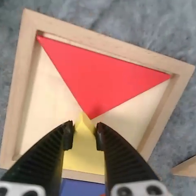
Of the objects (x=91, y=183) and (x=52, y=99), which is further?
(x=91, y=183)

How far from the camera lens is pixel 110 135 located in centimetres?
11.4

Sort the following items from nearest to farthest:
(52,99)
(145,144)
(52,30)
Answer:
(52,30), (52,99), (145,144)

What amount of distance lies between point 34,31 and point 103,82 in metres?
0.06

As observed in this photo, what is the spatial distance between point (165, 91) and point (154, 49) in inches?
1.32

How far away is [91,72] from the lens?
12.8 centimetres

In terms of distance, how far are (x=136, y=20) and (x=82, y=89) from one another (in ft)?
0.20

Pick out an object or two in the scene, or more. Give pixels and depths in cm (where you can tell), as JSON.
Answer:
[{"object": "large red triangle", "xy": [99, 79], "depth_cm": 13.1}, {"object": "square wooden tray", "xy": [22, 81], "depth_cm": 12.6}, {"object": "yellow triangle", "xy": [83, 151]}]

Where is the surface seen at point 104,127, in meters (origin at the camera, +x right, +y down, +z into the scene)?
(0.004, 0.019, 0.124)

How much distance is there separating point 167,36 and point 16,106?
11.9cm

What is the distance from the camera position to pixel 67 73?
0.415 feet

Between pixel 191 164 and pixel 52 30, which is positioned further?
pixel 191 164

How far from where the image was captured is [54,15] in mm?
119

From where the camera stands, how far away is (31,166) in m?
0.08

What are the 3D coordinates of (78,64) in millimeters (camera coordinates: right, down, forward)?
(-13, -23, 125)

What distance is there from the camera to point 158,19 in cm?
12.9

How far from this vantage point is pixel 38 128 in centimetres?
14.6

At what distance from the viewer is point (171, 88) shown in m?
0.14
